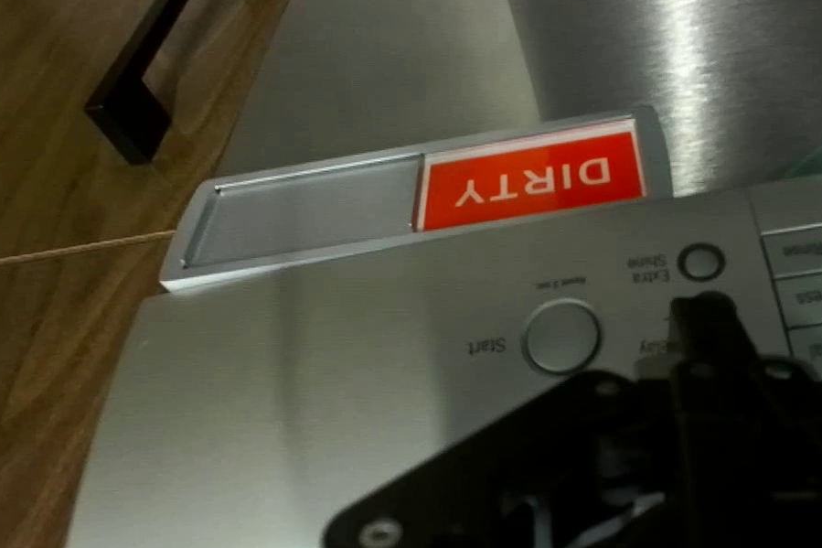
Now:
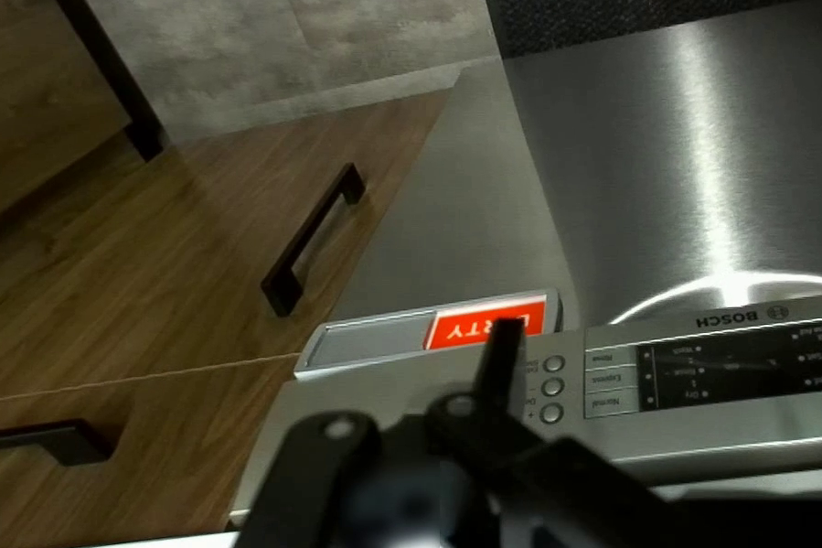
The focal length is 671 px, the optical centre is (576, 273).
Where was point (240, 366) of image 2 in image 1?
[68, 256]
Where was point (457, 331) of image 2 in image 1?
[472, 193]
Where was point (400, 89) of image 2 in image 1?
out of view
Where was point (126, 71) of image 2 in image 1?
out of view
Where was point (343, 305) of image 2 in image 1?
[241, 144]
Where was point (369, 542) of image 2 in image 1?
on the gripper
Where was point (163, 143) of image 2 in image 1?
out of view
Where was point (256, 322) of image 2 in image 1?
[93, 175]
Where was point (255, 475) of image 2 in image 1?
[99, 508]
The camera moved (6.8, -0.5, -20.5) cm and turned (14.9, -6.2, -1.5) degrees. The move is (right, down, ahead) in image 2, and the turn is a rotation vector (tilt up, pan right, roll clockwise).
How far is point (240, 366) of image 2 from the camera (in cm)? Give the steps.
In image 1: (68, 256)
Lens distortion: small
Without the rotation = (68, 256) rotated by (-14.9, 6.2, 1.5) degrees = (162, 416)
Parallax in x = 162 - 240 = -78 px
Pixels from centre = 162 - 576 = -414 px
Depth = (focal length · move right - pixels from centre · move ahead) / parallax = (671 · 6.8 - (-414) · (-20.5)) / (-78) = (4562.8 - 8487) / (-78) = -3924.2 / (-78) = 50.3 cm
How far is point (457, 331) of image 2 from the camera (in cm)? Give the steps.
In image 1: (472, 193)
Lens distortion: small
Without the rotation = (472, 193) rotated by (-14.9, 6.2, 1.5) degrees = (545, 367)
Parallax in x = 545 - 457 = 88 px
Pixels from centre = 545 - 576 = -31 px
Depth = (focal length · move right - pixels from centre · move ahead) / parallax = (671 · 6.8 - (-31) · (-20.5)) / 88 = (4562.8 - 635.5) / 88 = 3927.3 / 88 = 44.6 cm
